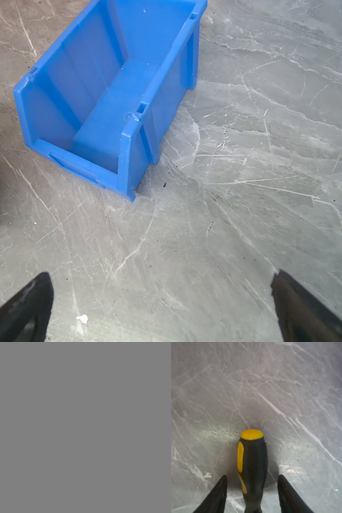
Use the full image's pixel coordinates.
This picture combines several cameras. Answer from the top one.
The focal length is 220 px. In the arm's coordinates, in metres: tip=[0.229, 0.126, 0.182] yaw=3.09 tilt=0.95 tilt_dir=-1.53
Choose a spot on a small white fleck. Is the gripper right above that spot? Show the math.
Small white fleck: at (81, 318)
Spot straight below the gripper: (181, 279)
Error right in the picture: about -0.111 m
Error up in the picture: about -0.036 m
Picture right, in the arm's axes = (cos(yaw), sin(yaw)) = (cos(3.09), sin(3.09)) = (-0.999, 0.052)
Picture up, in the arm's axes = (-sin(yaw), cos(yaw)) = (-0.052, -0.999)
Move = error right * picture right + error up * picture up = -0.111 * (-0.999, 0.052) + (-0.036) * (-0.052, -0.999) = (0.113, 0.030) m
Goal = tip + move = (0.229, 0.126) + (0.113, 0.030) = (0.342, 0.156) m
Length of the move = sqrt(0.113^2 + 0.030^2) = 0.117 m
Lined up (within 0.02 m)? 0.117 >= 0.02, so no
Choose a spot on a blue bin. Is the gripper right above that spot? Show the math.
Blue bin: at (75, 78)
Spot straight below the gripper: (181, 279)
Error right in the picture: about -0.132 m
Error up in the picture: about 0.235 m
Picture right, in the arm's axes = (cos(yaw), sin(yaw)) = (cos(3.09), sin(3.09)) = (-0.999, 0.052)
Picture up, in the arm's axes = (-sin(yaw), cos(yaw)) = (-0.052, -0.999)
Move = error right * picture right + error up * picture up = -0.132 * (-0.999, 0.052) + 0.235 * (-0.052, -0.999) = (0.120, -0.242) m
Goal = tip + move = (0.229, 0.126) + (0.120, -0.242) = (0.349, -0.116) m
Length of the move = sqrt(0.120^2 + (-0.242)^2) = 0.270 m
Lined up (within 0.02 m)? 0.270 >= 0.02, so no
